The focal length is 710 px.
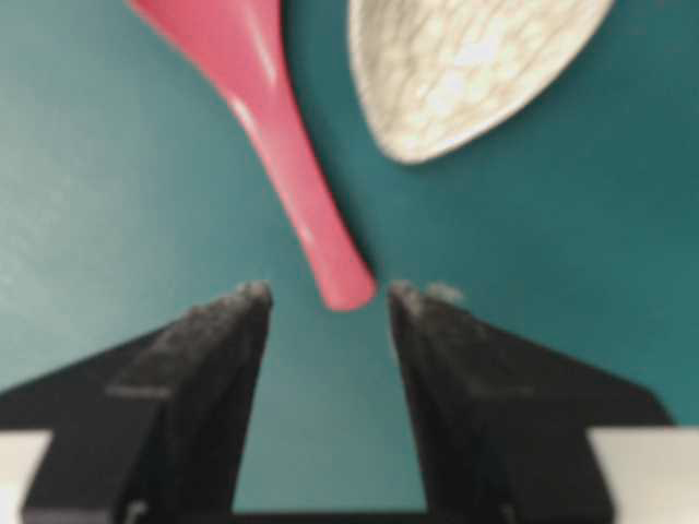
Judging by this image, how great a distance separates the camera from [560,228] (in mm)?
234

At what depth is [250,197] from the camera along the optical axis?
0.211 m

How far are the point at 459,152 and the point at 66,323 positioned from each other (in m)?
0.133

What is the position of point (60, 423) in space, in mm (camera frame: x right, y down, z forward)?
(-32, 17, 80)

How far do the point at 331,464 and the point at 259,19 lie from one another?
0.167m

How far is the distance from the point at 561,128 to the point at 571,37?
0.042 m

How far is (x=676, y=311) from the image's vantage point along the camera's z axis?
260mm

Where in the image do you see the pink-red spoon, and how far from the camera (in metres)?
[293, 176], 0.203 metres

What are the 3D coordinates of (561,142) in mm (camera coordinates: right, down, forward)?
(67, -40, 218)

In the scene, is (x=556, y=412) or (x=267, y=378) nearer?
(x=556, y=412)

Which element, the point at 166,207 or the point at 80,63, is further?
the point at 166,207

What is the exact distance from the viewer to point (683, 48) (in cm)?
20.8

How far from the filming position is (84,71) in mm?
184

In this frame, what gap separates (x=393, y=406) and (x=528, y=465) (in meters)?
0.191

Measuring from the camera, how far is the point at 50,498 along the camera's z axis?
6.8 centimetres

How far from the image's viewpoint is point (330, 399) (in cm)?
25.6

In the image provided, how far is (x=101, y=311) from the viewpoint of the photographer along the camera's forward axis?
0.729 ft

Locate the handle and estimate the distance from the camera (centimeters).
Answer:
[304, 197], 20.5 centimeters

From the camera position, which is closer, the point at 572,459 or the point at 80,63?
the point at 572,459
